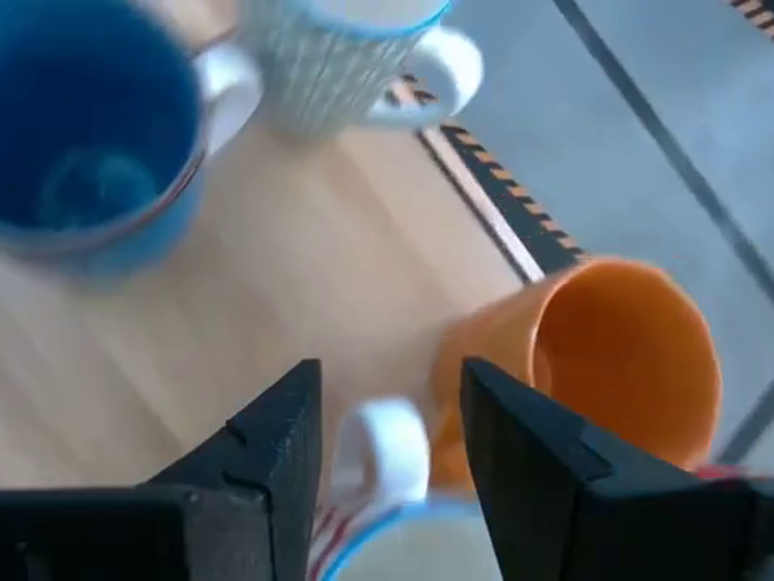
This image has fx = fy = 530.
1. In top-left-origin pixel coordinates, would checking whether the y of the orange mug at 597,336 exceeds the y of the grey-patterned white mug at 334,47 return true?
yes
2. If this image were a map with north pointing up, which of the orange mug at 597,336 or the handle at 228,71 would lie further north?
the handle
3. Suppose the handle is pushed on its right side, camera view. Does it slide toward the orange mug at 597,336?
no
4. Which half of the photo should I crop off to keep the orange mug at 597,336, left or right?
left
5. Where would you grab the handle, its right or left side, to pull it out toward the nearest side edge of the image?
left
